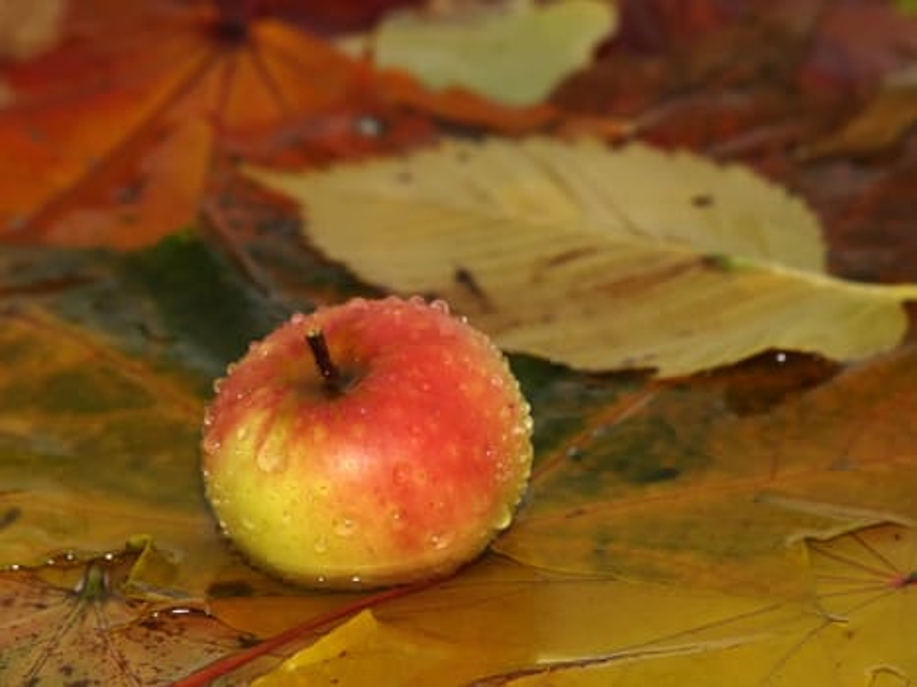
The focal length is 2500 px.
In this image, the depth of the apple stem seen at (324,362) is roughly 351 mm.
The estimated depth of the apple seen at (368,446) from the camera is 349 mm.
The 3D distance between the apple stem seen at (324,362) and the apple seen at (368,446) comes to 14 mm.
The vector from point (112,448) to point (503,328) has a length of 68 mm.
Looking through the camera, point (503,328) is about 411 mm away.
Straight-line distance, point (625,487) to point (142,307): 103 mm.
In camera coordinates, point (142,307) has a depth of 431 mm.
